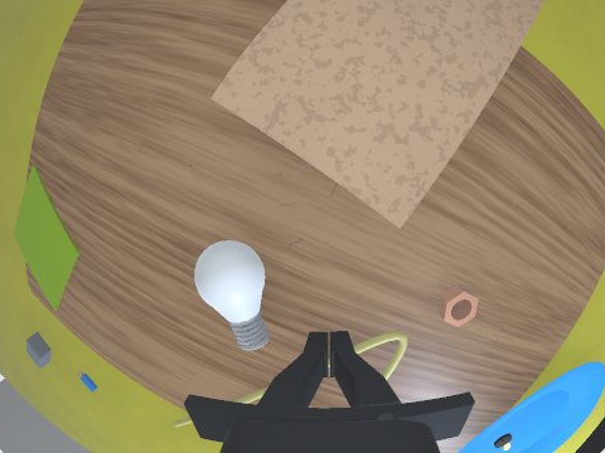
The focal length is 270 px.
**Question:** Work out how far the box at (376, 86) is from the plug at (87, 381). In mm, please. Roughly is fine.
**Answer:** about 335 mm

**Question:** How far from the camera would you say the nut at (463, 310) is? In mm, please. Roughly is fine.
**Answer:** about 126 mm

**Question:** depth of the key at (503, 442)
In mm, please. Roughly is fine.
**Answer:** about 146 mm

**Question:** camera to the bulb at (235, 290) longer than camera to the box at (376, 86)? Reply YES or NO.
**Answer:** YES

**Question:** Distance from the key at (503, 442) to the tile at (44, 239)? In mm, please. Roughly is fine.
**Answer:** about 449 mm

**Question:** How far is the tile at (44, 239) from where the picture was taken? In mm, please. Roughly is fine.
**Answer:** about 155 mm

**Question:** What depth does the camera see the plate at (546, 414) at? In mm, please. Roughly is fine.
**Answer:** about 139 mm

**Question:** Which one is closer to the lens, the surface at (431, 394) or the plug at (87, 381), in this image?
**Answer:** the surface at (431, 394)

